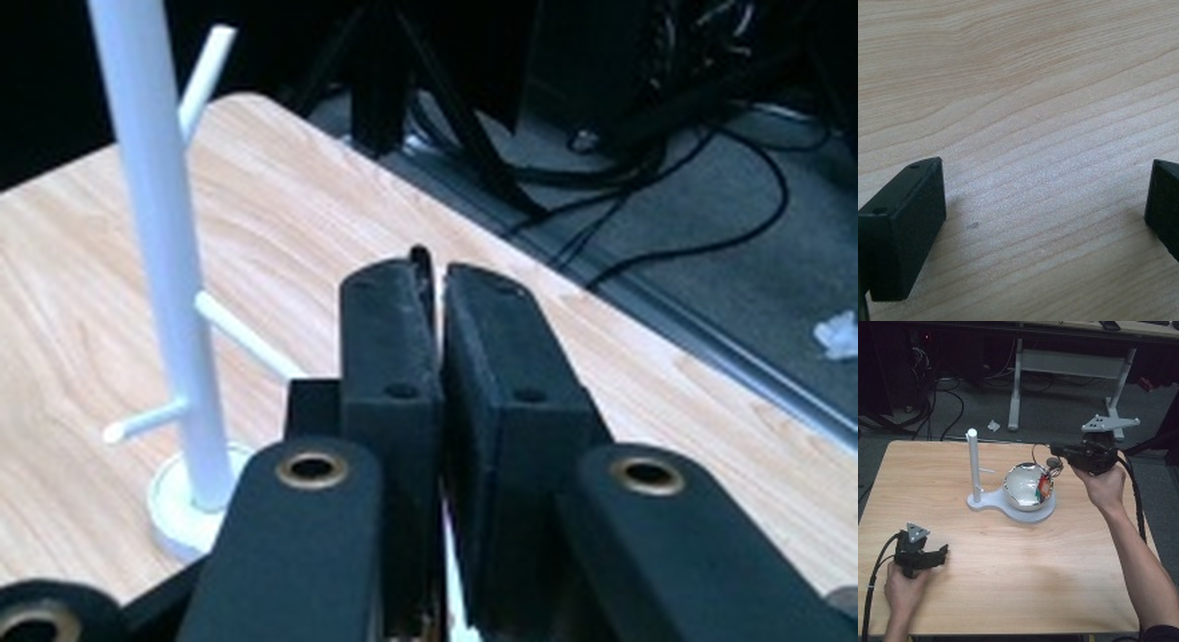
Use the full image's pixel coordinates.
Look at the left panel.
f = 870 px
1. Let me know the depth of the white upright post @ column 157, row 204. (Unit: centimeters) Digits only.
27.4
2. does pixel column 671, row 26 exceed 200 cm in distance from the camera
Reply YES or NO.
NO
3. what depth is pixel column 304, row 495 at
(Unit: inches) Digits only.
2.7
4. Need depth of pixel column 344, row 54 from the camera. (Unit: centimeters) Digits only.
153.9
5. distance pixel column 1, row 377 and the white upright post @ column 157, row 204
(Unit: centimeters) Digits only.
24.2
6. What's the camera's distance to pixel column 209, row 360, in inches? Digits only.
13.0
